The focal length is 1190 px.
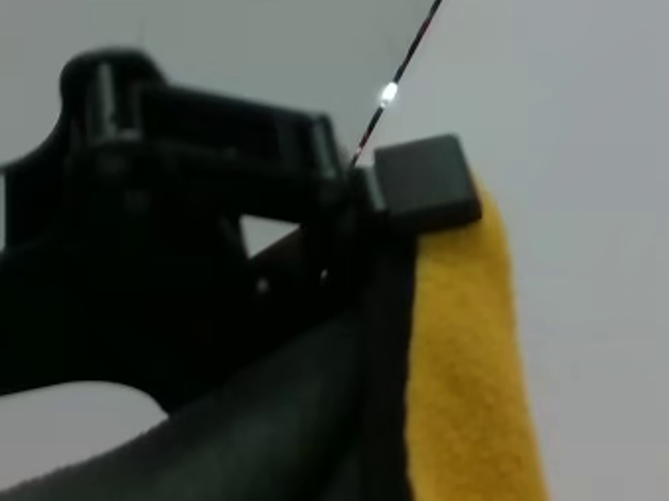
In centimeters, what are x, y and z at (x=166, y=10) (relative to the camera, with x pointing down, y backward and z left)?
(-13.4, -66.1, 9.3)

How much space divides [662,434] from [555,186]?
0.134 m

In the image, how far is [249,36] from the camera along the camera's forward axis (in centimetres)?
66.7

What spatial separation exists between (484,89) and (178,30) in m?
0.173

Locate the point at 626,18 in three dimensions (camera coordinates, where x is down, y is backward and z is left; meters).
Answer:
(-0.122, -0.632, -0.153)

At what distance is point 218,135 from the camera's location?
22.2 cm

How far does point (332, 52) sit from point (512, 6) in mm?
101

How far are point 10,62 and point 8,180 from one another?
0.430m

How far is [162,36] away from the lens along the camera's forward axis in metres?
0.662

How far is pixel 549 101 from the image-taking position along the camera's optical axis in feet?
2.067

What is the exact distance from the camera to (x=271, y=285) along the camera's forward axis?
24.3 centimetres

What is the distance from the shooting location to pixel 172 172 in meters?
0.210

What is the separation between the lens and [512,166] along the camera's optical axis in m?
0.627

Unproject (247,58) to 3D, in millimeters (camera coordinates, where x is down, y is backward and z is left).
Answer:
(-109, -671, 49)

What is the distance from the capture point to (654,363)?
60.1 cm

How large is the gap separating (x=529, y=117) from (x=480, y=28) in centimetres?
5.6

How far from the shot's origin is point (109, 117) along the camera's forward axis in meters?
0.208
